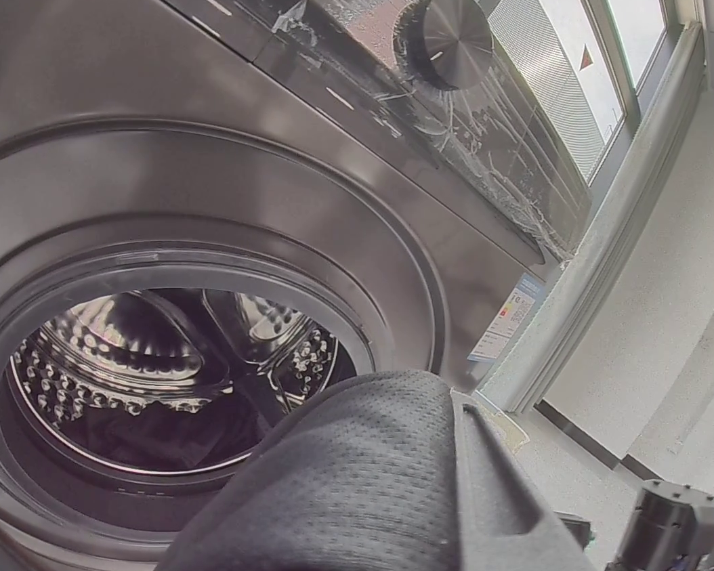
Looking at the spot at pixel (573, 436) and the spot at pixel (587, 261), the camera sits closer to the spot at pixel (587, 261).
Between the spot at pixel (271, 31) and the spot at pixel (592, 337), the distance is 2.4 meters.
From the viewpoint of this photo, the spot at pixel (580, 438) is 1.9 meters away.
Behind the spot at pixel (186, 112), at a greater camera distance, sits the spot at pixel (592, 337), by 1.8 meters.
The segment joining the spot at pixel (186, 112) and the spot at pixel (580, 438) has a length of 2.6 meters.
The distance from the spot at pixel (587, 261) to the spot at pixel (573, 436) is 1.2 meters.
